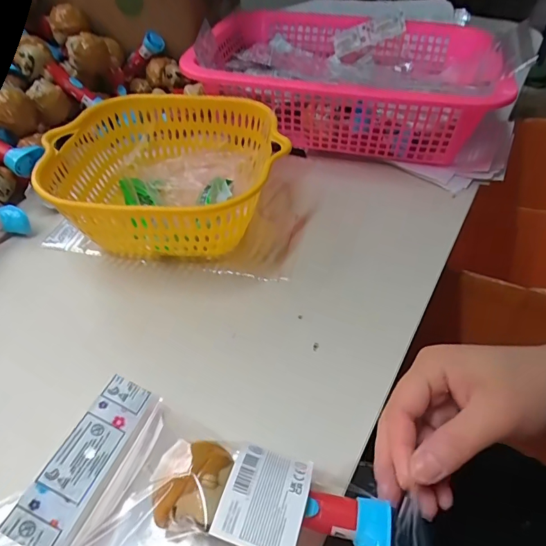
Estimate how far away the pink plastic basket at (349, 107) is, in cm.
54.2
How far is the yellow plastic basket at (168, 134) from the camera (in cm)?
41.0
